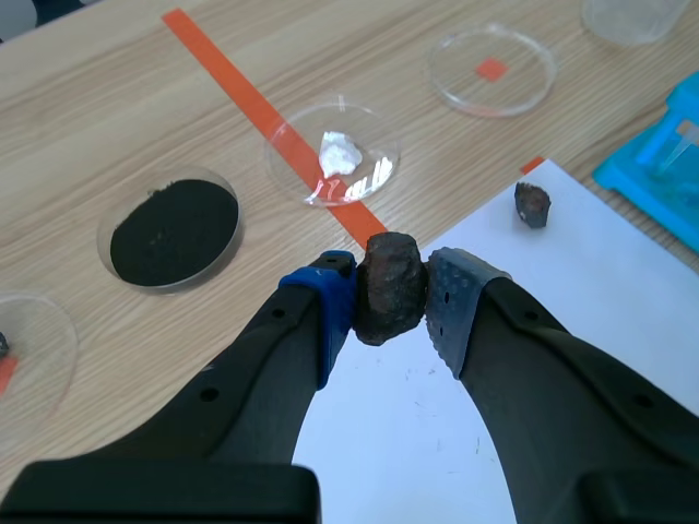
> Identify whichever of point [577, 407] and point [541, 62] lies farther from the camera.
Point [541, 62].
> distance camera point [584, 39]
~0.331 metres.
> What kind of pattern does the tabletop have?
It has a light wood grain with fine streaks.
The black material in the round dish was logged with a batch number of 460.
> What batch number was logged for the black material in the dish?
Its batch number was logged as 460.
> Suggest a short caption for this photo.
Robot gripper holding a dark stone
> What distance is point [79, 85] from the camera at?
~0.339 metres.
> checking depth order, point [239, 39] or the held stone at [390, 286] nearer the camera?
The held stone at [390, 286].
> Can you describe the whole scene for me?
A black two-fingered gripper holds a dark, rough stone above a wooden table and a sheet of white paper. Around it are several clear round dishes, one with black material and another with a shiny whitish piece, along with strips of orange tape. Another dark stone rests on the paper, and a blue plastic object sits at the right edge.
